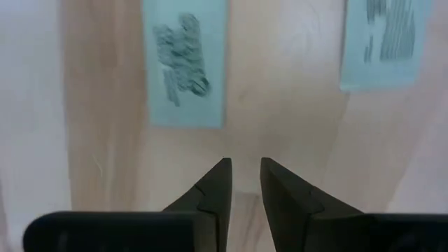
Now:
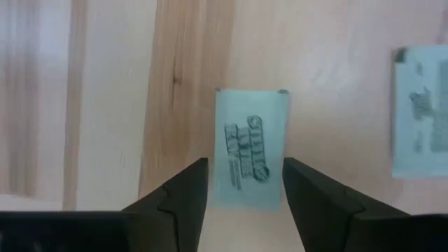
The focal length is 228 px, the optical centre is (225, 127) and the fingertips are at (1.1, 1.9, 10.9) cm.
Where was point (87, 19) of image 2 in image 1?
out of view
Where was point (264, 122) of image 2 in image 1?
[200, 21]
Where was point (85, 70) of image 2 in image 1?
out of view
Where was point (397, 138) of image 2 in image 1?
[347, 44]
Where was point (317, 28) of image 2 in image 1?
out of view
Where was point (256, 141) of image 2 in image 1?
[192, 46]
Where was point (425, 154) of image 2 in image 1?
[374, 63]
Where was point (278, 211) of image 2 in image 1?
[220, 128]
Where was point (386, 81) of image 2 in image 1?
out of view
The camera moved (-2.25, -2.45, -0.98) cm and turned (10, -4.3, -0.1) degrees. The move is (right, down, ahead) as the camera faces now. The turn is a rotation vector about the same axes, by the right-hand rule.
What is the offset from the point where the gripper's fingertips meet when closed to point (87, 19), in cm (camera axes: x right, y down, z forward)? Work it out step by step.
In image 1: out of view, so can't triangulate
Estimated depth: about 11.4 cm
Right of the camera = (x - centre x) * depth / focal length = (87 - 225) * 11.4 / 228 = -6.9 cm
Down from the camera = (y - centre y) * depth / focal length = (19 - 127) * 11.4 / 228 = -5.4 cm
From the fingertips = (right, down, depth) - fingertips = (-6.9, -5.4, 11.4) - (1.1, 1.9, 10.9) = (-8.0, -7.3, 0.5) cm
Would closing now pinch that exact spot? no
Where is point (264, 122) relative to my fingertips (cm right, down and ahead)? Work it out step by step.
In image 1: (200, 21)
Lens distortion: small
Corrected for the turn = (200, 21) rotated by (-10, 4.3, 0.1) degrees = (218, 67)
Disparity in y = 67 - 122 = -55 px
Pixels from centre = 67 - 127 = -60 px
Depth = (focal length * move down - pixels from centre * move ahead) / disparity = (228 * (-2.45) - (-60) * (-0.98)) / (-55) = (-558.6 - 58.8) / (-55) = -617.4 / (-55) = 11.2 cm
Right of the camera = (x - centre x) * depth / focal length = (264 - 225) * 11.2 / 228 = 1.9 cm
Down from the camera = (y - centre y) * depth / focal length = (122 - 127) * 11.2 / 228 = -0.2 cm
From the fingertips = (right, down, depth) - fingertips = (1.9, -0.2, 11.2) - (1.1, 1.9, 10.9) = (0.8, -2.1, 0.3) cm
Would closing now pinch that exact spot? no
